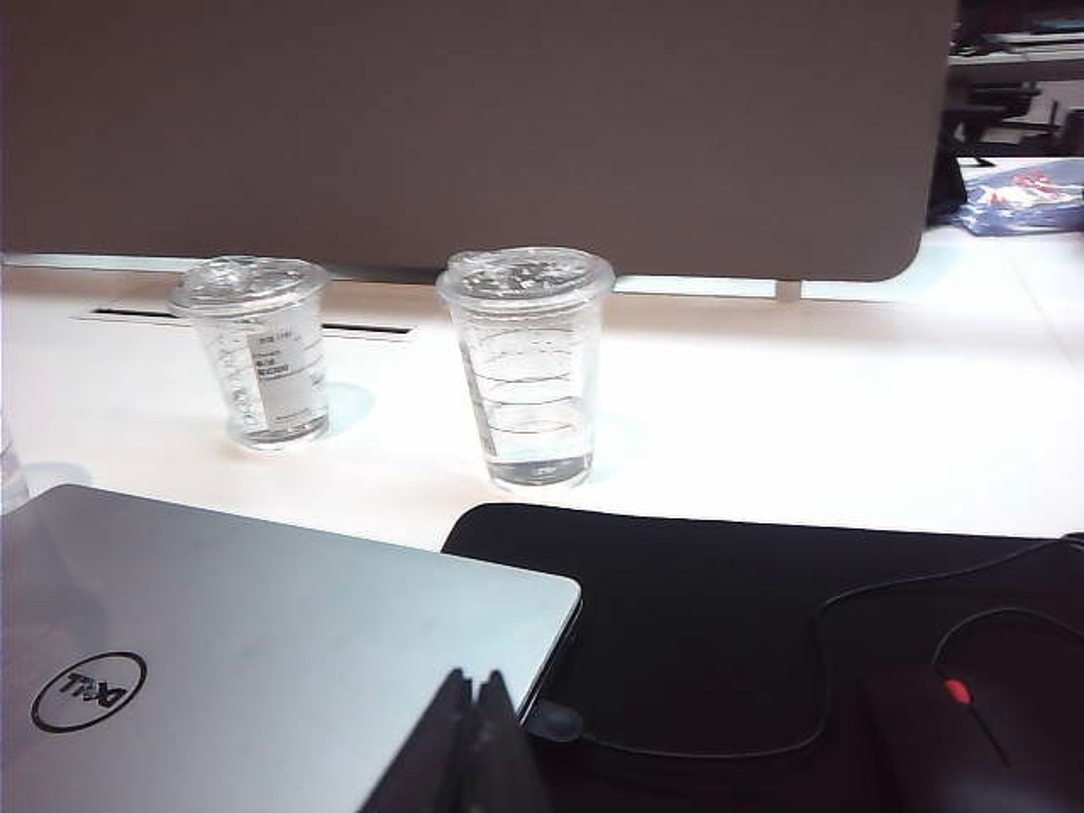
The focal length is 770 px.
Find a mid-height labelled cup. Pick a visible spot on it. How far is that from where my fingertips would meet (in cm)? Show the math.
Where the fingertips would meet: at (479, 704), depth ≈ 9.6 cm
Mid-height labelled cup: at (525, 305), depth ≈ 37.4 cm
Ahead = object depth - fingertip depth = 37.4 - 9.6 = 27.8 cm
Right of the fingertips ≈ -0.4 cm
Down from the fingertips ≈ -8.5 cm
Straight-line distance = √(ahead² + right² + down²) = √(27.8² + (-0.4)² + (-8.5)²) = 29.1 cm
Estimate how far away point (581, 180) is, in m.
0.684
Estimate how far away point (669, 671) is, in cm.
30.9
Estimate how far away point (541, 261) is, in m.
0.416
